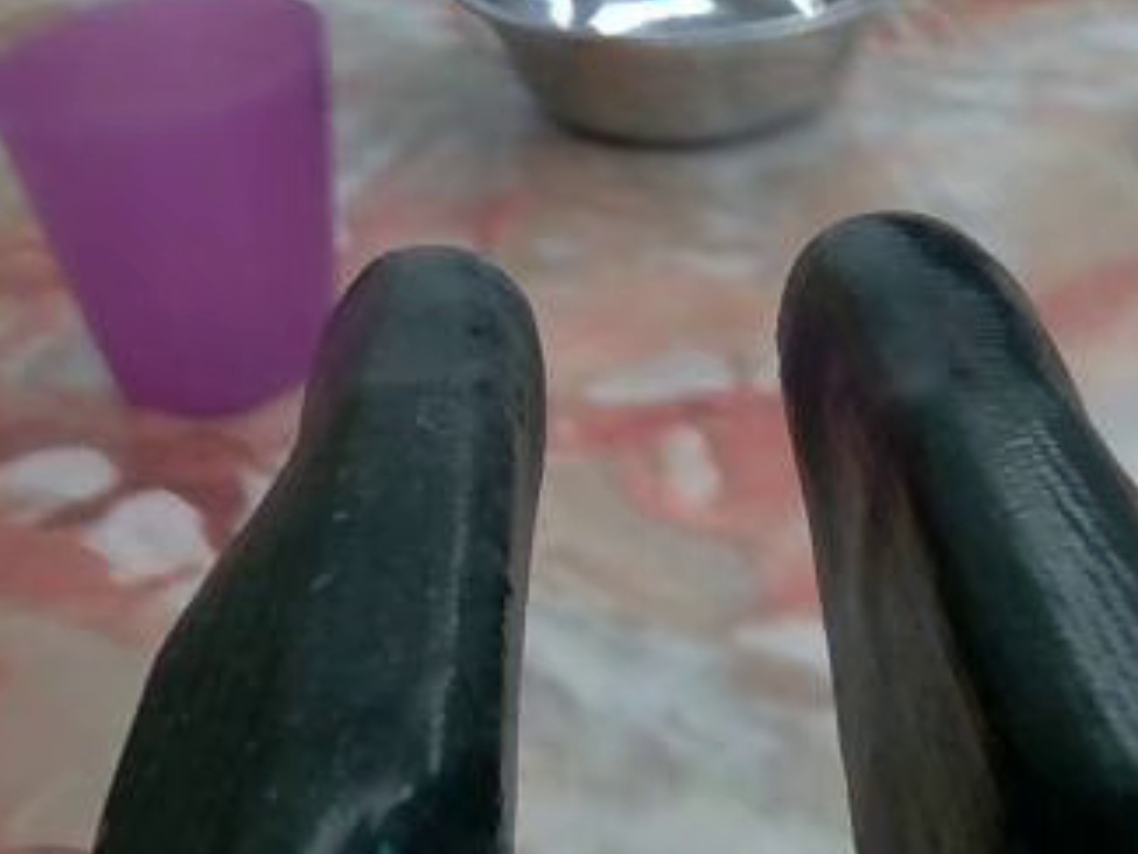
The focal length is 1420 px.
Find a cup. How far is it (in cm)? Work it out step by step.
Position in the image: (162, 204)
Opposite edges: (59, 258), (329, 131)
Size in pixels = sqrt((329 - 59)**2 + (258 - 131)**2) = 298 px
Real size ~ 6.5 cm
Depth = focal length * real size / size in pixels = 1420 * 6.5 / 298 = 31.0 cm
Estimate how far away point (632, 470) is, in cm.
31.0
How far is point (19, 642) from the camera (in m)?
0.279
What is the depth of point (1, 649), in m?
0.278
